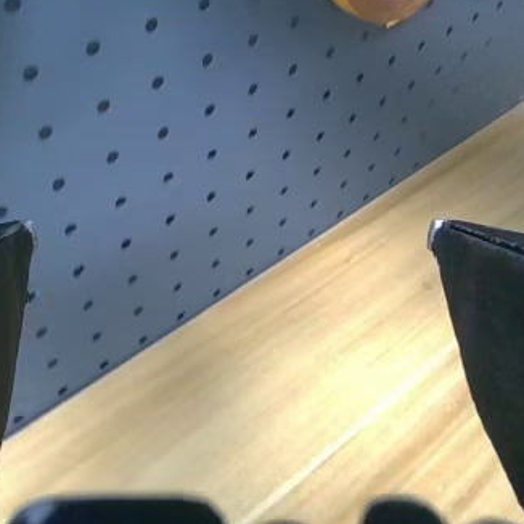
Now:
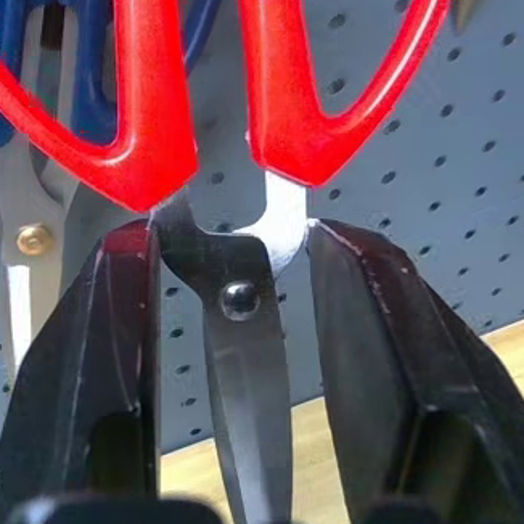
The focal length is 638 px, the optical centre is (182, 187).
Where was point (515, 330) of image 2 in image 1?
[305, 251]
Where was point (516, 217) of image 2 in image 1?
[288, 152]
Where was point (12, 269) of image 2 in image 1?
out of view
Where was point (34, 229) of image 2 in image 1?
out of view
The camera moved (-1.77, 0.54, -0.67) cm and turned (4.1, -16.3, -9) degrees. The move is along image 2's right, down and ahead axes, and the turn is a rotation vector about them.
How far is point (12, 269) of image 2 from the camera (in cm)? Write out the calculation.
In image 1: out of view, so can't triangulate
Estimated depth ≈ 18.4 cm
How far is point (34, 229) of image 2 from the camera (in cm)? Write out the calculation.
In image 1: out of view, so can't triangulate
Estimated depth ≈ 17.6 cm
